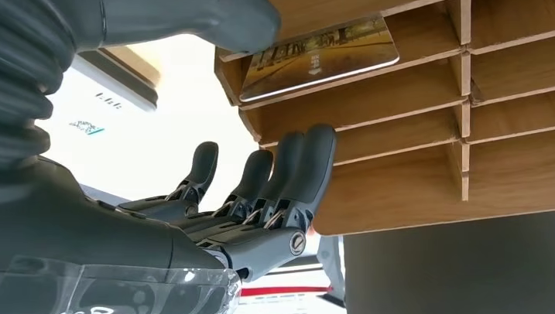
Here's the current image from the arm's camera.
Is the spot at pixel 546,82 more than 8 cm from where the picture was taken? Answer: yep
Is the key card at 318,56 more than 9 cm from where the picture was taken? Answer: yep
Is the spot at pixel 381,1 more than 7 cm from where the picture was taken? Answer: yep
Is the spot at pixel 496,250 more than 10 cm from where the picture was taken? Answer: yep
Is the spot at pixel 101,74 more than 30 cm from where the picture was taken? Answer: nope
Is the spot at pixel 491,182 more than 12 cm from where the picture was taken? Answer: yep
